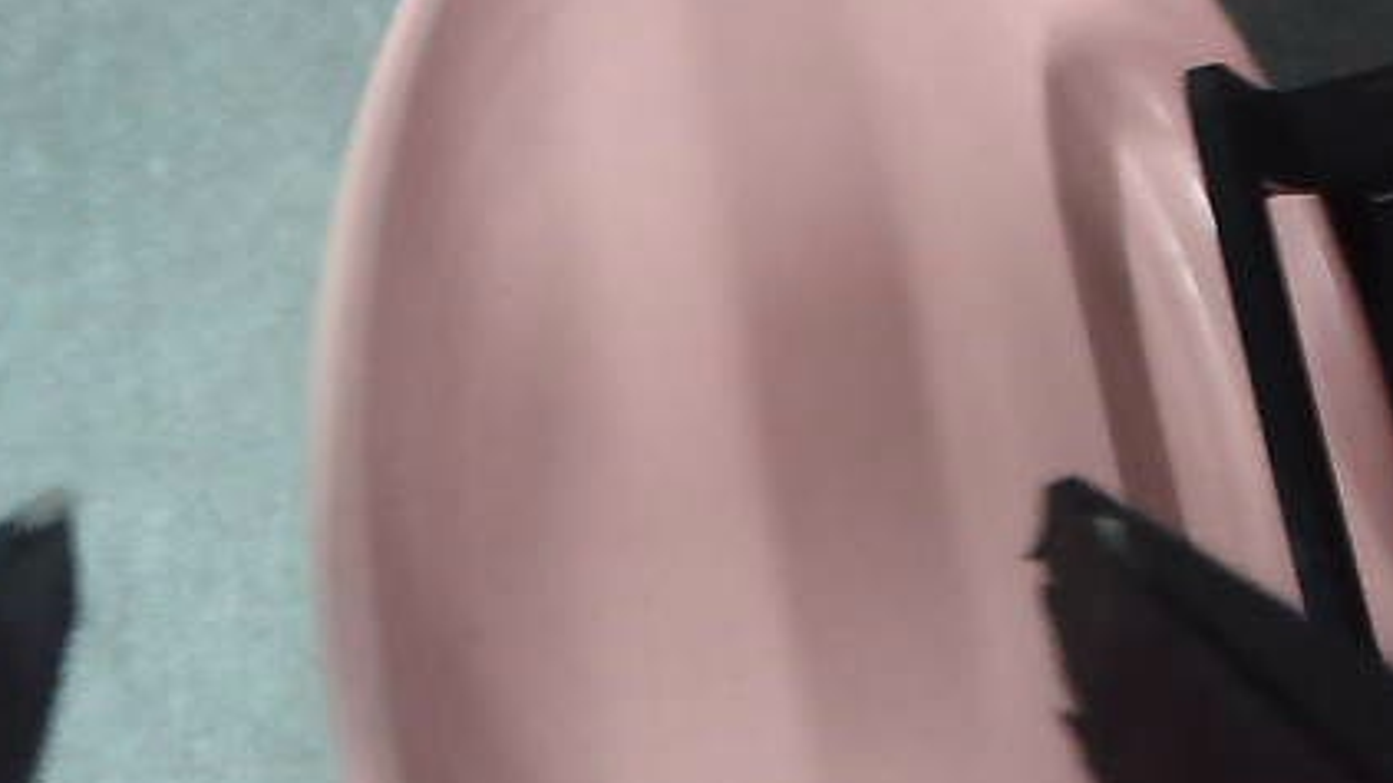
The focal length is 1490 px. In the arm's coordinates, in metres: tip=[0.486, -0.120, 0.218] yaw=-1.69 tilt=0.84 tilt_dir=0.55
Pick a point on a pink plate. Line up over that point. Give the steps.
Pink plate: at (803, 374)
Where the gripper would land: (1011, 552)
Gap right in the picture ≈ -0.016 m
Gap up in the picture ≈ 0.023 m
Picture right, in the arm's axes = (cos(yaw), sin(yaw)) = (cos(-1.69), sin(-1.69)) = (-0.119, -0.993)
Picture up, in the arm's axes = (-sin(yaw), cos(yaw)) = (0.993, -0.119)
Move = gap right × picture right + gap up × picture up = -0.016 × (-0.119, -0.993) + 0.023 × (0.993, -0.119) = (0.025, 0.013) m
Goal = tip + move = (0.486, -0.120) + (0.025, 0.013) = (0.511, -0.107) m
Length of the move = √(0.025² + 0.013²) = 0.028 m
Lined up to begin with (within 0.02 m)? 0.028 ≥ 0.02, so no
